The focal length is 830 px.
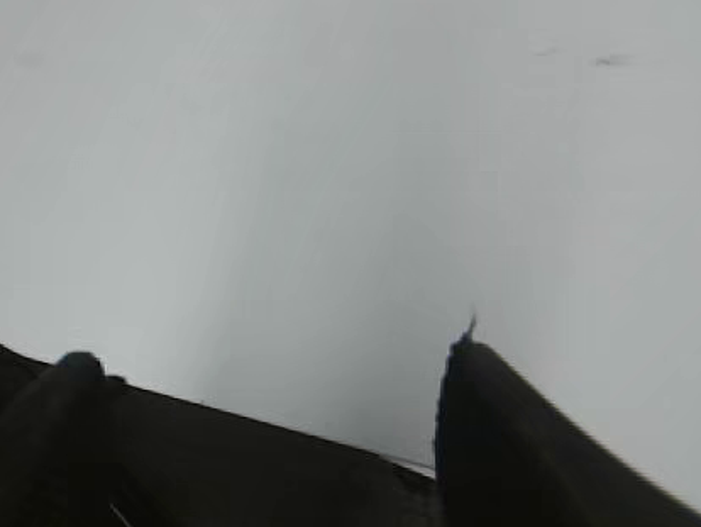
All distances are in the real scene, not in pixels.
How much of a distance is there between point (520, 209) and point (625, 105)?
6.4cm

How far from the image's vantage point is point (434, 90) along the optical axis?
1.132 feet

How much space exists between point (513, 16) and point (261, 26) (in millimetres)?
106

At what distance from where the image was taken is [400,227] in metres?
0.334

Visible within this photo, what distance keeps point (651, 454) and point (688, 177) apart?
0.113 metres

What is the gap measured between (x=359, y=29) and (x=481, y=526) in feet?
0.893

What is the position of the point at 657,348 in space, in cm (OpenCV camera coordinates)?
(12.0, 3.3, 33.8)

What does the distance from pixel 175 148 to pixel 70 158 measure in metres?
0.042

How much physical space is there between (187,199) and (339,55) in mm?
87

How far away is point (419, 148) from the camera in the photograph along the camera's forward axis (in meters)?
0.340

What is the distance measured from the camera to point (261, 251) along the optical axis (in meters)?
0.326

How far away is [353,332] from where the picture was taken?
325mm

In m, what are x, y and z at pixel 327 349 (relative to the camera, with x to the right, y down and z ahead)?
(-0.009, 0.033, 0.323)

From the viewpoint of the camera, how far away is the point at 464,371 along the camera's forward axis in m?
0.112

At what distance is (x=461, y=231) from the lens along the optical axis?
337 millimetres

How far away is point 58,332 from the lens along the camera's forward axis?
1.019ft

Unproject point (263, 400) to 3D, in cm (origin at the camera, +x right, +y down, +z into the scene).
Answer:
(-3.3, 5.2, 31.7)

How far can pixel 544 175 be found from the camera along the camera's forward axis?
345mm
